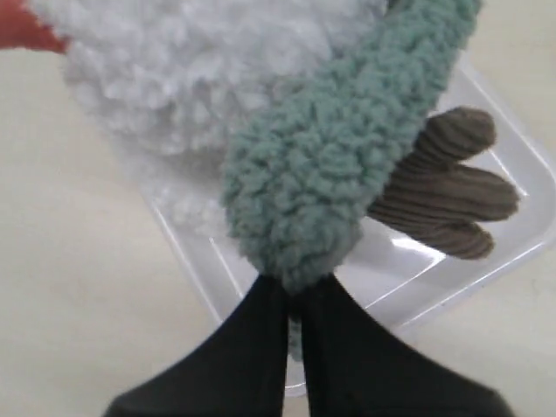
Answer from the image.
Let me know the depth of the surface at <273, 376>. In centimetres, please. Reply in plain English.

The z-distance from the camera to the surface at <273, 376> is 6.5 cm.

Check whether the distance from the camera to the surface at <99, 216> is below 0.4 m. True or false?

True.

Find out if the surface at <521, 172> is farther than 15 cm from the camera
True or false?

True.

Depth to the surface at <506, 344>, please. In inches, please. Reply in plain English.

The distance from the camera to the surface at <506, 344> is 8.7 in.

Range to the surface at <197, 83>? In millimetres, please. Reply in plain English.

From the lens, the surface at <197, 83> is about 96 mm away.

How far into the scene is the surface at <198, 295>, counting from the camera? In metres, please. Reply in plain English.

The range from the camera to the surface at <198, 295> is 0.247 m.

